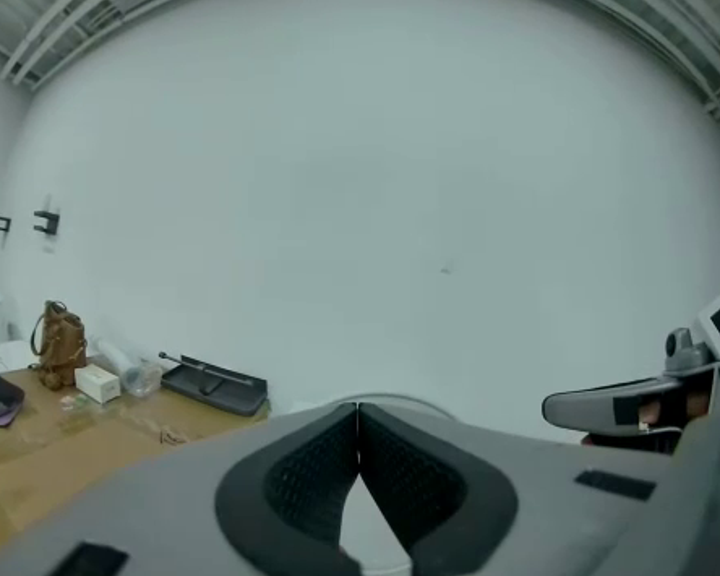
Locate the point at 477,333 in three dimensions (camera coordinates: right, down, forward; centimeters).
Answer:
(28.4, 11.1, 55.7)

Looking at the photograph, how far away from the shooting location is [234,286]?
599 mm

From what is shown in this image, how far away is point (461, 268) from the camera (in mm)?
564

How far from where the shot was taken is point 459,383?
0.556 meters

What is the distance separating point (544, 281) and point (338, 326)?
54.0 centimetres

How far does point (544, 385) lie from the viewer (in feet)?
1.772

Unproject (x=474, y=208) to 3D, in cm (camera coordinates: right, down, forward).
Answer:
(28.7, -19.9, 56.6)

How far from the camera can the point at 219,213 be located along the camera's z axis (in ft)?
2.002

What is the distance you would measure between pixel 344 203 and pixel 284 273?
0.229m

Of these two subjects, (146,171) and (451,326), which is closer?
(451,326)

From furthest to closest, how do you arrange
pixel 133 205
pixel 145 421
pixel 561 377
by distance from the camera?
pixel 133 205 → pixel 561 377 → pixel 145 421

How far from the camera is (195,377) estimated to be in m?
0.567

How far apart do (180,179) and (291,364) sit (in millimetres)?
657

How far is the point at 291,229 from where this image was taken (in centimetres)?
59.4

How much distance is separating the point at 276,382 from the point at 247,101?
844mm

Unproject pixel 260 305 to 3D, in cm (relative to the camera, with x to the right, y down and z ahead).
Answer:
(-25.2, 4.6, 59.3)

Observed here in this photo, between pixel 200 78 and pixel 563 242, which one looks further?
pixel 200 78

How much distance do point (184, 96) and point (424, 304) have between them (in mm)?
1094

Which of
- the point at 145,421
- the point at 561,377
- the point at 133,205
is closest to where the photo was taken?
the point at 145,421

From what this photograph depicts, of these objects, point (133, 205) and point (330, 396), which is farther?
point (133, 205)

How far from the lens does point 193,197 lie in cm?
61.9

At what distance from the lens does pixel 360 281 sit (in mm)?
579

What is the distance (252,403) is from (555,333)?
79.0cm
